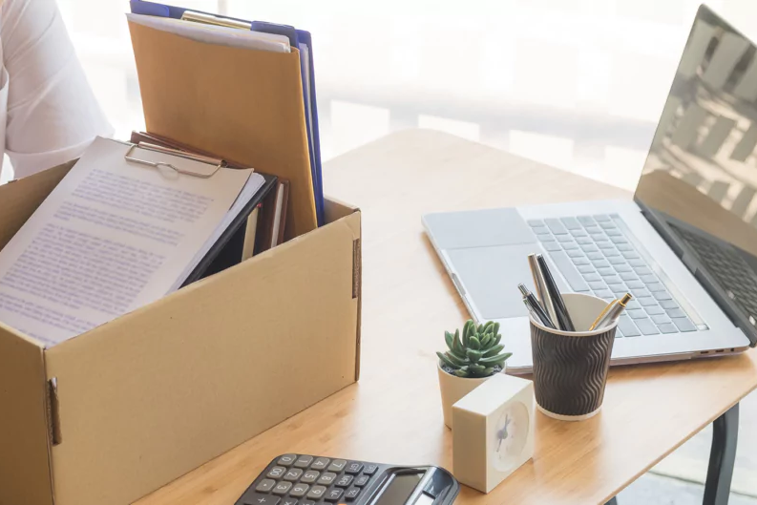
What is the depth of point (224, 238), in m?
1.917
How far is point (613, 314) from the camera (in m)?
1.888
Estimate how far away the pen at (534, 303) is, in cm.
189.9
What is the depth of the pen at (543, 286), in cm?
190.7
